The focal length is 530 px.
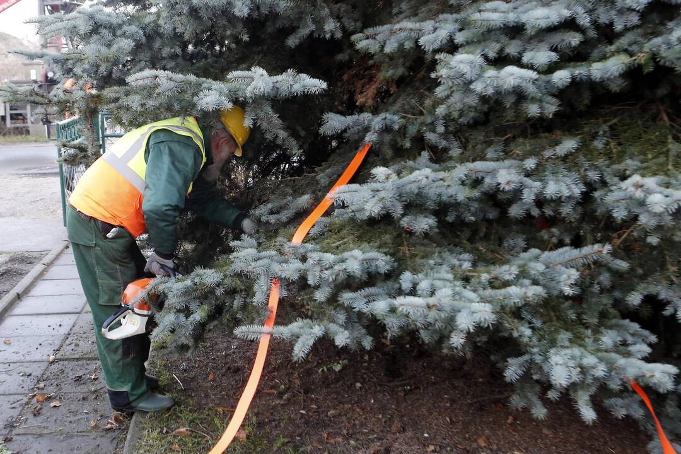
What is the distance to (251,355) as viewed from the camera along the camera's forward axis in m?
3.74

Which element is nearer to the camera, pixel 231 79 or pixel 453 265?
pixel 453 265

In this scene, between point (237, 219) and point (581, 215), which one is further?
point (237, 219)

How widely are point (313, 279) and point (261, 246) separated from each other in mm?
691

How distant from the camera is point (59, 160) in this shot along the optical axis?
3660 millimetres

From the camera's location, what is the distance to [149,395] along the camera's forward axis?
3.18 meters

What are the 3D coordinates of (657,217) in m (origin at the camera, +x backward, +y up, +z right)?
(-1.74, 0.03, 1.05)

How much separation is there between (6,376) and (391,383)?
8.98 feet

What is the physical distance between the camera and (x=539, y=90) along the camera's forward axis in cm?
201

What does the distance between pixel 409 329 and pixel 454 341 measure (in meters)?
0.24

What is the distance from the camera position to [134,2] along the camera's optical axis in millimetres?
3756

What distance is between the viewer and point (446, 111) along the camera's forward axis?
232 centimetres

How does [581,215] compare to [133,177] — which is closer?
[581,215]

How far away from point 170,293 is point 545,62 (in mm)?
1879

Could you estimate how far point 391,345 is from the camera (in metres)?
3.33

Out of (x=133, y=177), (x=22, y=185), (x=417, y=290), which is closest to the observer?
(x=417, y=290)

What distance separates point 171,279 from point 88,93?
140cm

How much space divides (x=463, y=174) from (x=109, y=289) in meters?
2.12

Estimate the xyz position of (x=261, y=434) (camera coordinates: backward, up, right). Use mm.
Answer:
(-2836, -1121, -427)

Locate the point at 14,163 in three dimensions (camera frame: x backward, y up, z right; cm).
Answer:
(-1498, 181, -928)

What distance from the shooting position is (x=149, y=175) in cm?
265

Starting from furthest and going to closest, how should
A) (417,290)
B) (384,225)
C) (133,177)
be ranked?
(133,177) > (384,225) > (417,290)

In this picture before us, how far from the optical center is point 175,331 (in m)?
2.47
